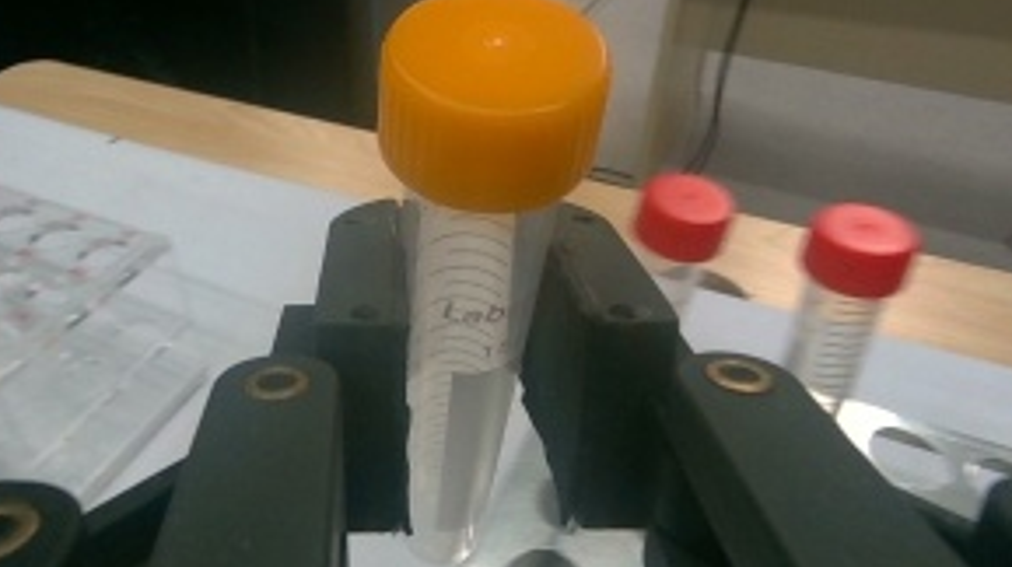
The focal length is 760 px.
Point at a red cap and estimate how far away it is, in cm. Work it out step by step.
Location: (684, 211)
Edge pixels: (643, 204), (723, 231)
Apparent size = √((723 - 643)² + (231 - 204)²) = 84 px
True size ≈ 1.8 cm
Depth = focal length × true size / apparent size = 760 × 1.8 / 84 = 16.3 cm
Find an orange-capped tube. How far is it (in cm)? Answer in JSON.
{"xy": [495, 68], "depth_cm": 6.0}
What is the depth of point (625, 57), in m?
2.22
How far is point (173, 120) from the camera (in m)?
0.53
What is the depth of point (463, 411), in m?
0.09
